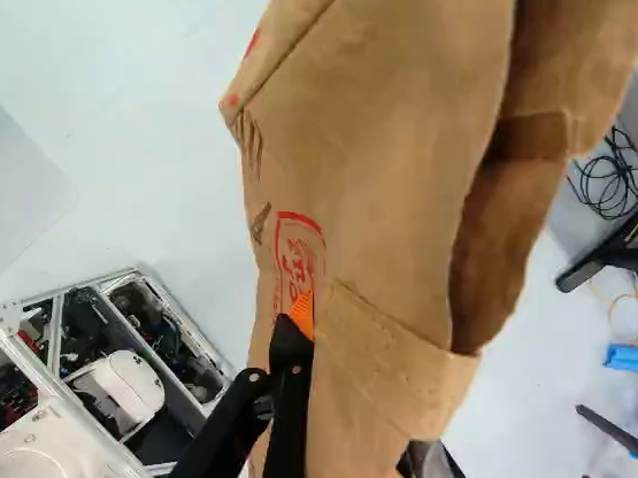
(1) If I'm looking through this camera, how far away is the spot at pixel (x=74, y=439)? (Unit: metres) Roughly is fine. Format: JSON
Solution: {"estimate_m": 0.43}
(2) If I'm looking through this camera, how far away is the spot at pixel (x=56, y=280)? (Unit: metres) Roughly is fine. Format: JSON
Solution: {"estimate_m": 0.94}
(3) If I'm looking through this camera, how far away is the spot at pixel (x=507, y=442)? (Unit: metres) Roughly is fine. Format: JSON
Solution: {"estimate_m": 1.18}
